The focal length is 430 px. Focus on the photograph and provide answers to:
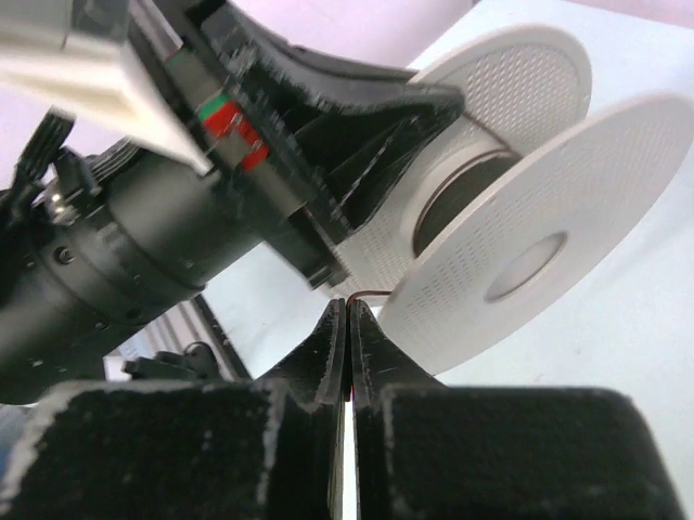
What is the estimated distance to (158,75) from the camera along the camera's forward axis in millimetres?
101

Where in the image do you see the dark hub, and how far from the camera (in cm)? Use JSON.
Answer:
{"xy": [461, 195], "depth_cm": 21.9}

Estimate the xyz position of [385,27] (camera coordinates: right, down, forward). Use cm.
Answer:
(5.9, -38.2, 71.0)

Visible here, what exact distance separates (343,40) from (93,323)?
2.168 feet

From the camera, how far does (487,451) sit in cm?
3.0

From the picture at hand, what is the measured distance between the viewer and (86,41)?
0.082 meters

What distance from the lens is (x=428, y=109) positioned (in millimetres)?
177

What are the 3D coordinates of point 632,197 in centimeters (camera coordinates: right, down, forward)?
(14.4, -2.9, 21.3)

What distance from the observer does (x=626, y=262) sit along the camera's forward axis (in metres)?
0.422

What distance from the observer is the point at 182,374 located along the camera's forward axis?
1.411 feet

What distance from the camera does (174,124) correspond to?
0.098 meters

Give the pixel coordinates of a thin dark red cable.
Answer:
(374,293)

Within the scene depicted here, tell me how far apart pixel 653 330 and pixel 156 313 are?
0.422 metres

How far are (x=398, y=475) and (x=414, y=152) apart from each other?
0.562 feet

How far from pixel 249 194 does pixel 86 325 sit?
71 millimetres

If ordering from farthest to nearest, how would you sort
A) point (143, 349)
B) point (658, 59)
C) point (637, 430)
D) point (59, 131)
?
1. point (143, 349)
2. point (658, 59)
3. point (59, 131)
4. point (637, 430)

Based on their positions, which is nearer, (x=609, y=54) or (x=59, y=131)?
(x=59, y=131)

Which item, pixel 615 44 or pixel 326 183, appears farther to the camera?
pixel 615 44

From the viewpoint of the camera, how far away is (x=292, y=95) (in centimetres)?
12.1
